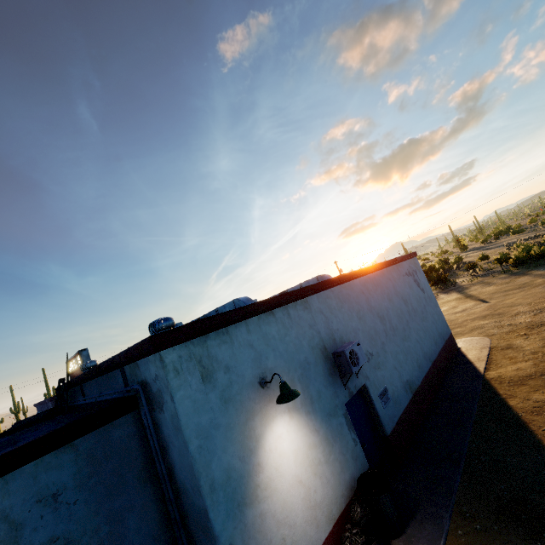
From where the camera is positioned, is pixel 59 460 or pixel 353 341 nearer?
pixel 59 460

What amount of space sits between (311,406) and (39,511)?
14.6 ft

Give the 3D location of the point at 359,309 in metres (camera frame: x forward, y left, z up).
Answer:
(8.28, -2.65, -1.13)

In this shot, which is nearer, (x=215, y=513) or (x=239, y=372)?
(x=215, y=513)

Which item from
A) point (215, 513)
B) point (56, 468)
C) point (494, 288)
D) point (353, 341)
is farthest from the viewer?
point (494, 288)

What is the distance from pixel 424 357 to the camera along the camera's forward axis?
10172 millimetres

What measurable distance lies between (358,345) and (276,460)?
10.8 ft

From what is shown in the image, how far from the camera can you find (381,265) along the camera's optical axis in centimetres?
1038

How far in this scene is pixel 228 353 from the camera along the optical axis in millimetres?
4773

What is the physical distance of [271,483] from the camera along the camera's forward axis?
14.6 feet

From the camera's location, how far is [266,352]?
5324 millimetres

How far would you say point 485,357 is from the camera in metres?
11.1

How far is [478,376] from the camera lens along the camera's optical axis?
32.1ft

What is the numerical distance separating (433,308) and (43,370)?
68.6m

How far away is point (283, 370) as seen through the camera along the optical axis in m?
5.46

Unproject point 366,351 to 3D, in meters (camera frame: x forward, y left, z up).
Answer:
(7.71, -2.66, -2.23)

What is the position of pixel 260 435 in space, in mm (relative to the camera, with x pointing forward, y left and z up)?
(4613, 209, -2761)

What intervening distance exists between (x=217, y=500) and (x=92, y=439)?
2.27 m

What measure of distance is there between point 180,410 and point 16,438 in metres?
6.24

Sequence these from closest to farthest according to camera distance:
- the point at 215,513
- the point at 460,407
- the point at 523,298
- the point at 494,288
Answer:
the point at 215,513 < the point at 460,407 < the point at 523,298 < the point at 494,288

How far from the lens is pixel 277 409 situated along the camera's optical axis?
5031 millimetres

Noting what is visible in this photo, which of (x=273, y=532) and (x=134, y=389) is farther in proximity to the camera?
(x=134, y=389)

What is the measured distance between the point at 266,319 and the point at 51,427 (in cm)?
563
